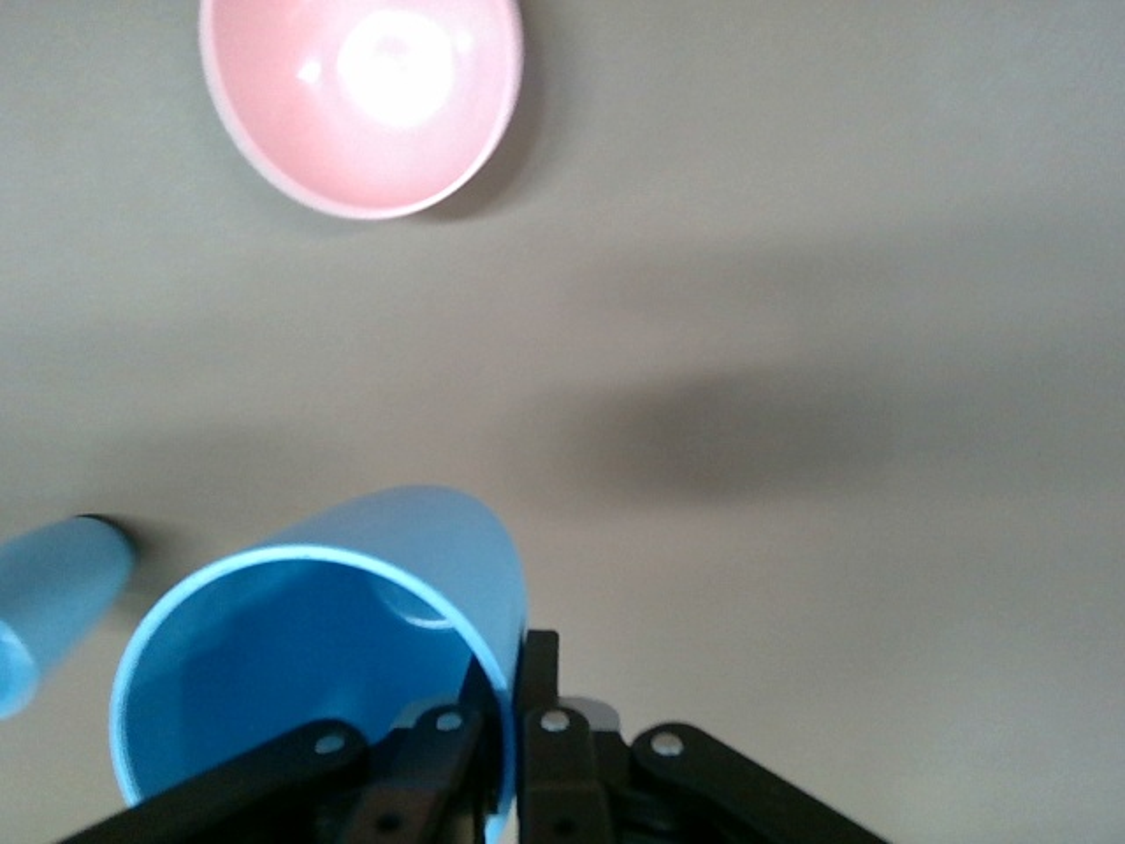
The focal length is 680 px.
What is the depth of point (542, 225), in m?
0.363
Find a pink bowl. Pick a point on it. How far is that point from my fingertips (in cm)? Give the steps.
Where the fingertips would meet: at (522, 672), depth ~ 16.4 cm
Pink bowl: at (370, 106), depth ~ 33.6 cm
Ahead = object depth - fingertip depth = 33.6 - 16.4 = 17.2 cm
Right of the fingertips ~ -8.7 cm
Down from the fingertips ~ -21.8 cm
Straight-line distance = sqrt(ahead**2 + right**2 + down**2) = sqrt(17.2**2 + (-8.7)**2 + (-21.8)**2) = 29.1 cm
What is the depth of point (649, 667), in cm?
45.9
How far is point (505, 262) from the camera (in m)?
0.370
